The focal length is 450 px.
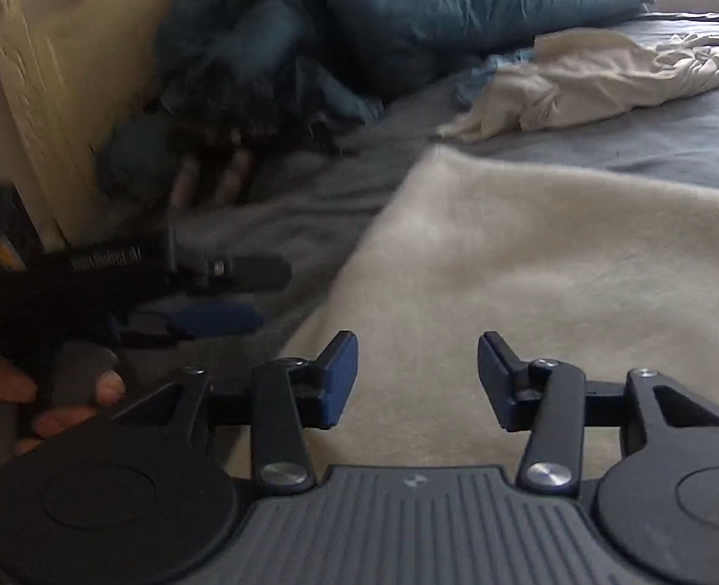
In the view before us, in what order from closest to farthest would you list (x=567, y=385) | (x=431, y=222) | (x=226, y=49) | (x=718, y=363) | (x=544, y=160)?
1. (x=567, y=385)
2. (x=718, y=363)
3. (x=431, y=222)
4. (x=544, y=160)
5. (x=226, y=49)

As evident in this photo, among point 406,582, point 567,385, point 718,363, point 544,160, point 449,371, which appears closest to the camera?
point 406,582

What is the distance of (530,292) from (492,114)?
0.378 metres

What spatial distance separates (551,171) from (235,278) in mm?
223

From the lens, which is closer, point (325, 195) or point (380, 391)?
point (380, 391)

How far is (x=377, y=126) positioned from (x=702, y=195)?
541mm

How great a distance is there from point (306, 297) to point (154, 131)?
1.875ft

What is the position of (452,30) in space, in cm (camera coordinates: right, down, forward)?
(17.4, -51.2, 76.1)

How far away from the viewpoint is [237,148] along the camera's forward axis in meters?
0.565

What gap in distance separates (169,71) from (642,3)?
4.527 feet

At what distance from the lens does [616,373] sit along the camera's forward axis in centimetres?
16.3

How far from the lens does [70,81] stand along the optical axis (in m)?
0.773

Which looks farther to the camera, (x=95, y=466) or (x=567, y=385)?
(x=567, y=385)

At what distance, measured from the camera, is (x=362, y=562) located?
44mm

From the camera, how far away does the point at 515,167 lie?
12.18 inches

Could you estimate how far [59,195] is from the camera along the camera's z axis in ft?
2.714

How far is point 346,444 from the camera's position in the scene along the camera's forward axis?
0.189 meters

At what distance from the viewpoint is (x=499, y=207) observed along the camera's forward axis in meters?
0.283

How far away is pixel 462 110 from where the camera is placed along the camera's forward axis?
25.01 inches

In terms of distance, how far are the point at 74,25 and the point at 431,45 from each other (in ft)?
2.670

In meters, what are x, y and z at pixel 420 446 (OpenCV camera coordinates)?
(0.024, 0.064, 0.178)

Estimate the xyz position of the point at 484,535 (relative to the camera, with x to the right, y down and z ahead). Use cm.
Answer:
(1.4, 2.9, 4.6)

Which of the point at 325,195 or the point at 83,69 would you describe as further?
the point at 83,69
